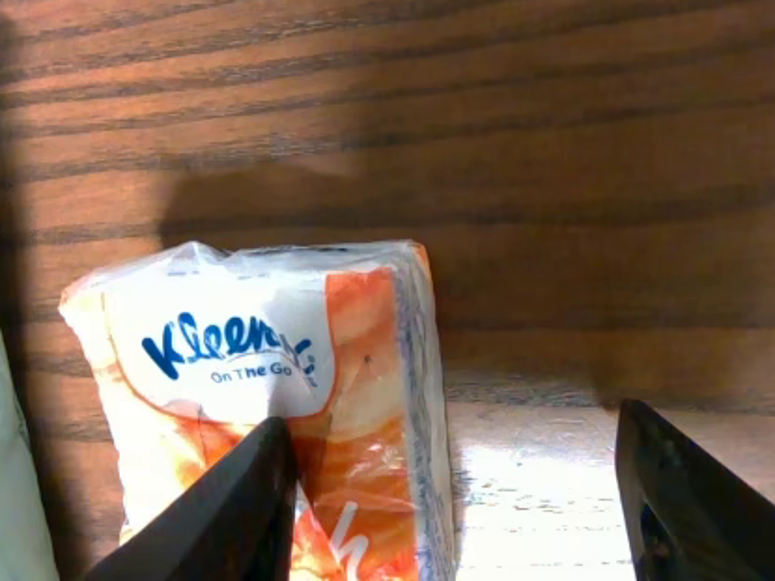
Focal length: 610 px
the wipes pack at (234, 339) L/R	left
